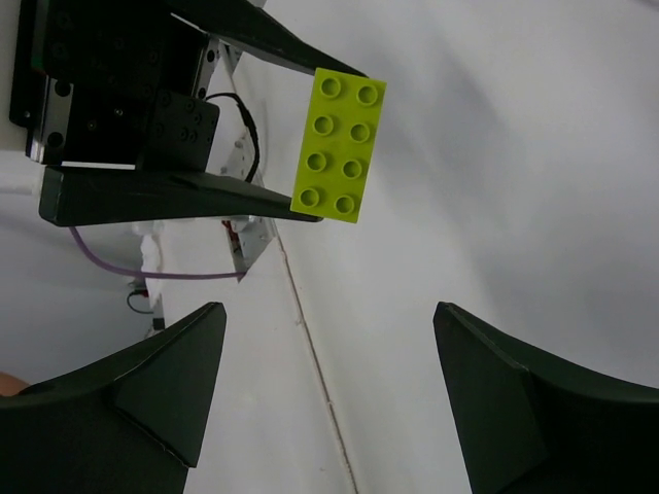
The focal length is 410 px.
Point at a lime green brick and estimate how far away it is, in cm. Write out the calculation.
Pixel: (346, 102)
Edges: (323, 216), (351, 76)
Apparent span = √((351 - 323)² + (216 - 76)²) = 143 px
Physical span ≈ 6.2 cm
Depth = focal length · physical span / apparent span = 410 · 6.2 / 143 = 17.8 cm
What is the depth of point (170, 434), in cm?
9.8
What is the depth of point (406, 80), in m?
0.378
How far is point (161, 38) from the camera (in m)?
0.174
